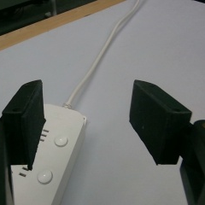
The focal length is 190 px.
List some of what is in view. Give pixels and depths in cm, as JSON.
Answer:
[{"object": "power strip", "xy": [53, 157], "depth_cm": 19.2}]

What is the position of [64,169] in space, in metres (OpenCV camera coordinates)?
(-0.039, 0.068, 0.185)

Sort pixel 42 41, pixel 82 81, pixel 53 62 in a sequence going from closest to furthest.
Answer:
pixel 82 81 < pixel 53 62 < pixel 42 41

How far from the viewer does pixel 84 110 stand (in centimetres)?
27.7

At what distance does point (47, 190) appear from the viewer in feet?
0.559

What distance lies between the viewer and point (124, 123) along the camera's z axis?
0.875 ft

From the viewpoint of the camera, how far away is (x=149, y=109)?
9.5cm

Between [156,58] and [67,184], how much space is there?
0.282m

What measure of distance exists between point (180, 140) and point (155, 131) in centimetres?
1.1

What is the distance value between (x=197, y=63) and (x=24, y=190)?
13.84 inches

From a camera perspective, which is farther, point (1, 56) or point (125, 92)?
point (1, 56)

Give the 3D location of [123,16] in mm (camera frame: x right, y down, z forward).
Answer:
(52, -221, 489)

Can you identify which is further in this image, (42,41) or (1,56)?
(42,41)

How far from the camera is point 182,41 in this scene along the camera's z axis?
41.5cm

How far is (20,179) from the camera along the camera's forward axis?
173mm

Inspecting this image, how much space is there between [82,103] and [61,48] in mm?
162

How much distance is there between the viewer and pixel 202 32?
1.450ft

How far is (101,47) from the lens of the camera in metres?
0.390
